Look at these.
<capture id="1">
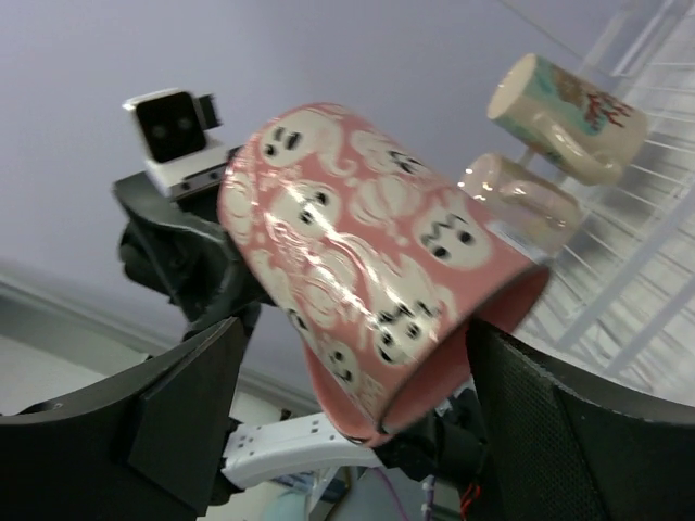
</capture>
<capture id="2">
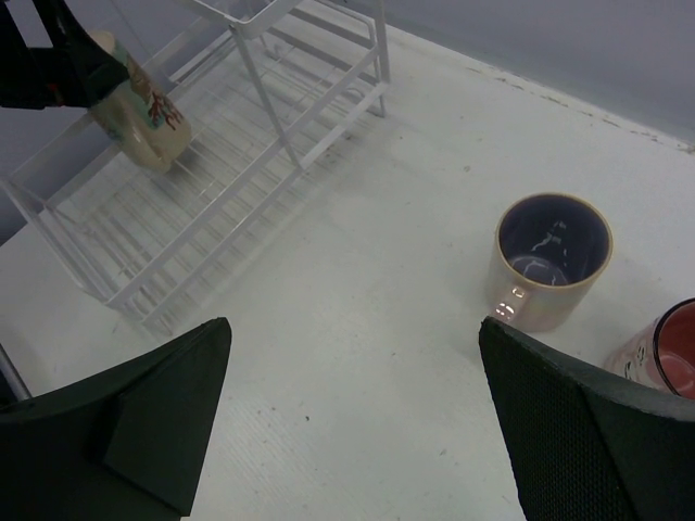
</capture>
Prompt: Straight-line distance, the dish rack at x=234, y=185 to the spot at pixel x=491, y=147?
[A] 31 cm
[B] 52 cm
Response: A

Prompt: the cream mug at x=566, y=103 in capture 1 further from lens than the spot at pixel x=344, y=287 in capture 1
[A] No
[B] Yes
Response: B

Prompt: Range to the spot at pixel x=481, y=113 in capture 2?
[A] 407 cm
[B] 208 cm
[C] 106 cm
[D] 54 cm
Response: D

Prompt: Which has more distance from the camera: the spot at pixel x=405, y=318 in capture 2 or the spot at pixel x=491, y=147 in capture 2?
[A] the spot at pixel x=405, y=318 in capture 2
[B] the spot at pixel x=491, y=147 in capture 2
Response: B

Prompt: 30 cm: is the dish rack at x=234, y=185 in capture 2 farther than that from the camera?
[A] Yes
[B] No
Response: A

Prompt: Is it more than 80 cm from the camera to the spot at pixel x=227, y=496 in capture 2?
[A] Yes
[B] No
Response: B

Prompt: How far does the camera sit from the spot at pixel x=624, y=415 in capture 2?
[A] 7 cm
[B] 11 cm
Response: A

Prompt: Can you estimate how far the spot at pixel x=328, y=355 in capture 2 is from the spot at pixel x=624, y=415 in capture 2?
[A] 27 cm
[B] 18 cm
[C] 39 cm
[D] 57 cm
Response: C

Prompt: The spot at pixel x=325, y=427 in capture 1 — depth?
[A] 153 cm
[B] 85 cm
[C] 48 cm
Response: C

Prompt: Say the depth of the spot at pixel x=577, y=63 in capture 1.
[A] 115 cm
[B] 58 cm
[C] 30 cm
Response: B

